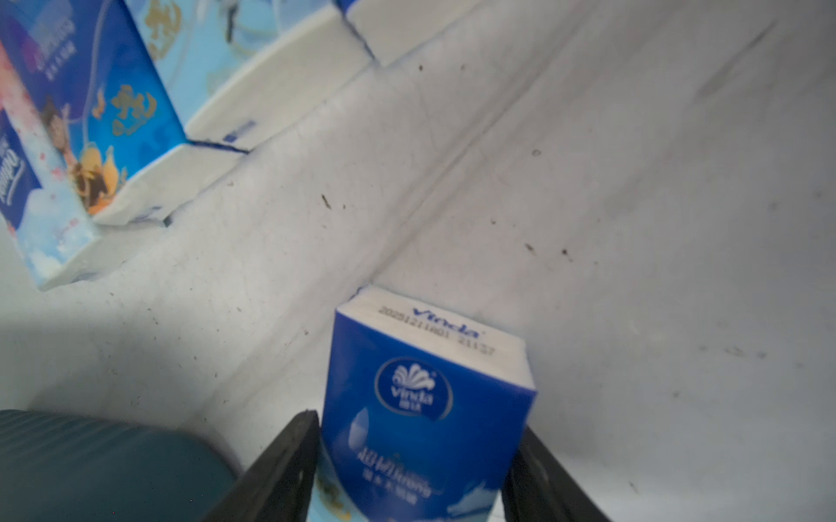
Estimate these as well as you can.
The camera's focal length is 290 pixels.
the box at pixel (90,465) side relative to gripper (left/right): left
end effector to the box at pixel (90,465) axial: 0.8 centimetres
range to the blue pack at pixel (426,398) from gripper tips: 3.1 centimetres
